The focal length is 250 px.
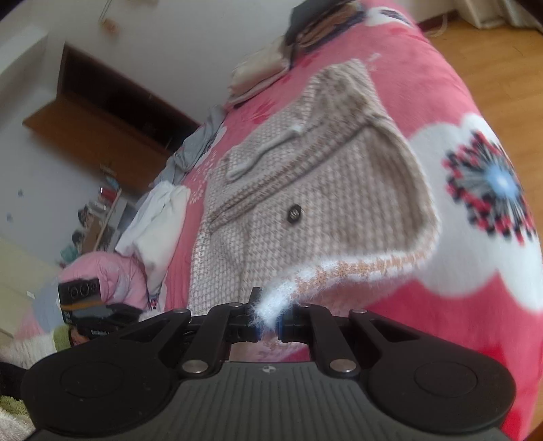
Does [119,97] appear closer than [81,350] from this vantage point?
No

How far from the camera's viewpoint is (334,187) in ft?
1.057

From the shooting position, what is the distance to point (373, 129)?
296 mm

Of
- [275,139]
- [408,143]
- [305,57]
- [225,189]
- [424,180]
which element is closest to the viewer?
[424,180]

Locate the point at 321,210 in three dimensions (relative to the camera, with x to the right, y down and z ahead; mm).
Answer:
(66, -30, 325)

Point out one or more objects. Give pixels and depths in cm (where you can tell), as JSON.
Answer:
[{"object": "pink flowered bed cover", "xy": [474, 237], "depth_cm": 17.1}, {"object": "wooden floor", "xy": [491, 68]}, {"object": "cardigan", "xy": [305, 204], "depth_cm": 34.6}]

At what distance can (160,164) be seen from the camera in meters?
2.567

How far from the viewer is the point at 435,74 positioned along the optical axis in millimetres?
266

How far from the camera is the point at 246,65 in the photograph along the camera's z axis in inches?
29.55

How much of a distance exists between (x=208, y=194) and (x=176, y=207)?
0.635 ft

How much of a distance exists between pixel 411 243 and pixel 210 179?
0.531 m

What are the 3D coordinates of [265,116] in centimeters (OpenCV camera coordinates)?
(-1.4, -31.8, 63.8)

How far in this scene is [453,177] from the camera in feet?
0.674

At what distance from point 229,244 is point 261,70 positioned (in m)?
0.603

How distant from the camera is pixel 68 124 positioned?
174.4 cm

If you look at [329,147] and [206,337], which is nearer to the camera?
[206,337]

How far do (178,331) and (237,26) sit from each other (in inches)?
73.26

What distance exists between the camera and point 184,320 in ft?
0.274
